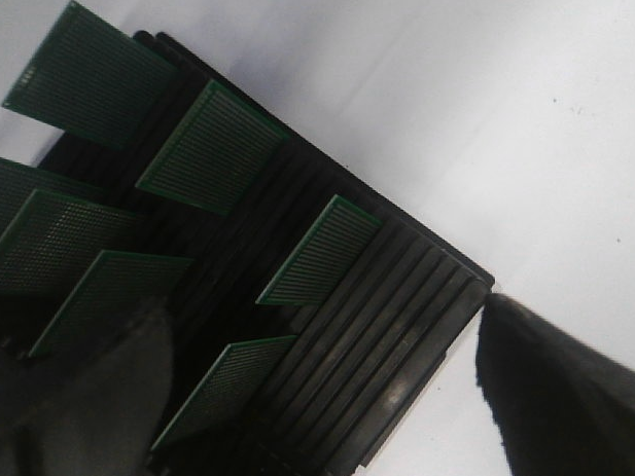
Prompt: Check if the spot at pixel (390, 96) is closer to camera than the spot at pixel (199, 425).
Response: Nope.

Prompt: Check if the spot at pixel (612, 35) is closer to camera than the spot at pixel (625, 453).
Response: Nope.

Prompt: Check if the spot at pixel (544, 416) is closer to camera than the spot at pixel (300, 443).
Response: Yep.

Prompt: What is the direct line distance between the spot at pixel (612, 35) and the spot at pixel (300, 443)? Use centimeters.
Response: 31.3 centimeters.

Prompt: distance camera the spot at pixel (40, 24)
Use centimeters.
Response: 32.6 centimeters.

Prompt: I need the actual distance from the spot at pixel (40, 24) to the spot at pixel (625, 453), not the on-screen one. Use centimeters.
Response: 38.0 centimeters.

